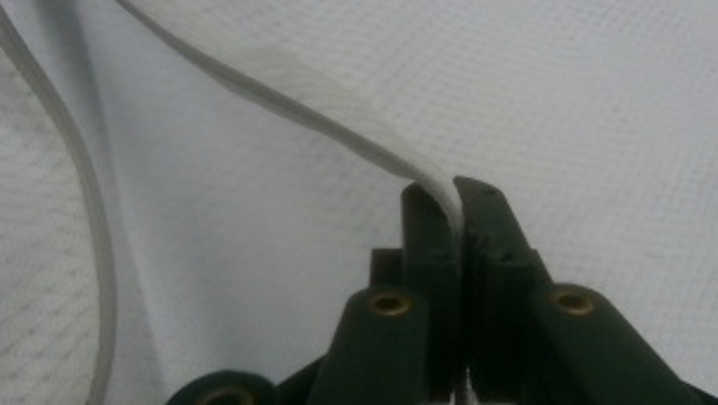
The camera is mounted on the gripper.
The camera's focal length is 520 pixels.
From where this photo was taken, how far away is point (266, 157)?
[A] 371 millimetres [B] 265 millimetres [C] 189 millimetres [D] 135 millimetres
C
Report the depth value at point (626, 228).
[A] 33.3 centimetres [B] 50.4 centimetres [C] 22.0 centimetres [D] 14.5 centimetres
C
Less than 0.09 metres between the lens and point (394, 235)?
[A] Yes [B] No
B
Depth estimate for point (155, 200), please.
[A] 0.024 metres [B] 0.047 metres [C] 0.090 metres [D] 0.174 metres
D
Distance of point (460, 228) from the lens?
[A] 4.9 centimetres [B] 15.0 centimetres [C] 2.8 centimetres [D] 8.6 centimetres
D
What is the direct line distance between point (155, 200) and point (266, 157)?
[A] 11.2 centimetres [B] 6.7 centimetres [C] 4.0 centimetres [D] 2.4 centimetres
C
